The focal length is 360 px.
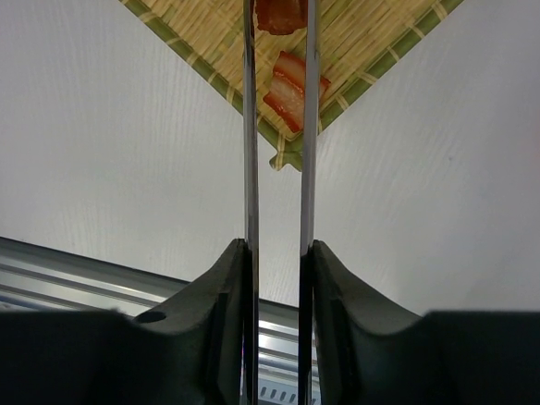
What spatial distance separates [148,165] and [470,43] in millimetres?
228

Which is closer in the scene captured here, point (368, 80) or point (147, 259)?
point (368, 80)

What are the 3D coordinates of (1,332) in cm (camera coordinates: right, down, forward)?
(-2.5, 1.2, 3.4)

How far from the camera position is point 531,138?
226mm

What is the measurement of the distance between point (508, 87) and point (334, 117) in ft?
0.35

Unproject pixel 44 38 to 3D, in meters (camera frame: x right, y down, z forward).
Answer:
(-0.144, -0.105, 0.235)

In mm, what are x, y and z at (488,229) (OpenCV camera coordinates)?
(165, 21, 265)

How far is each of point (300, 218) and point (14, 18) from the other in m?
0.23

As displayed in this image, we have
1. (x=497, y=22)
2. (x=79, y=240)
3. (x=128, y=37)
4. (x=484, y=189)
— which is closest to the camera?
(x=497, y=22)

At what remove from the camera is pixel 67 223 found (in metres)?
0.32

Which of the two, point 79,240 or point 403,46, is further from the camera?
point 79,240

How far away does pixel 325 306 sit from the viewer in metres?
0.09

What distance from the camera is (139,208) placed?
0.974 ft

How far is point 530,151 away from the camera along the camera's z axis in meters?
0.23

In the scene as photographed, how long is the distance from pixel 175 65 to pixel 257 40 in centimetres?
5.7

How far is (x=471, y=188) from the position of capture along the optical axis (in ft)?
0.82

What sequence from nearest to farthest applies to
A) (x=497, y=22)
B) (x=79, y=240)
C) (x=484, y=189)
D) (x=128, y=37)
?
(x=497, y=22) → (x=128, y=37) → (x=484, y=189) → (x=79, y=240)

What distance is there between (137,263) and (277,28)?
250mm

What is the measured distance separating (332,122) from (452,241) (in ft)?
0.46

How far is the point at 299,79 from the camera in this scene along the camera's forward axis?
0.21 metres

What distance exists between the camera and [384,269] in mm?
297

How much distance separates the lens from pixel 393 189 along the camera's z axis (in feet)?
0.85

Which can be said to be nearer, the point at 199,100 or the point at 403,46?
the point at 403,46
